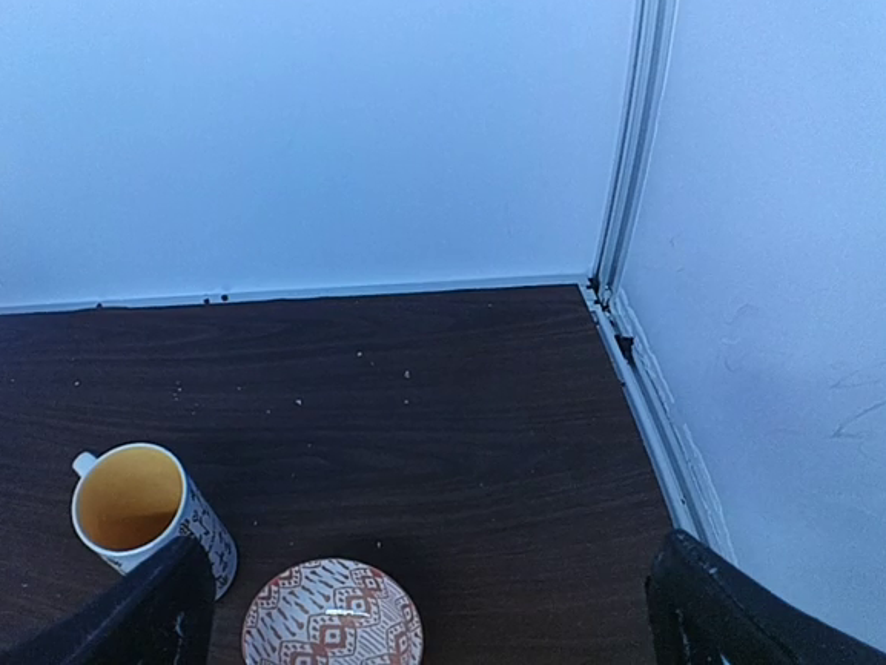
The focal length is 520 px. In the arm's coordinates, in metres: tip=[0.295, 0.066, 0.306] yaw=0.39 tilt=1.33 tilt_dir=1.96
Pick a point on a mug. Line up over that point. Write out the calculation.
Mug: pixel (135, 499)
Where the gripper would land: below the picture
Error right in the picture ≈ -0.222 m
Error up in the picture ≈ 0.127 m
Picture right, in the arm's axes = (cos(yaw), sin(yaw)) = (cos(0.39), sin(0.39)) = (0.925, 0.380)
Picture up, in the arm's axes = (-sin(yaw), cos(yaw)) = (-0.380, 0.925)
Move = error right × picture right + error up × picture up = -0.222 × (0.925, 0.380) + 0.127 × (-0.380, 0.925) = (-0.254, 0.033) m
Goal = tip + move = (0.295, 0.066) + (-0.254, 0.033) = (0.041, 0.099) m
Distance to move = √((-0.254)² + 0.033²) = 0.256 m
Lined up before the move (within 0.02 m)? 0.256 ≥ 0.02, so no
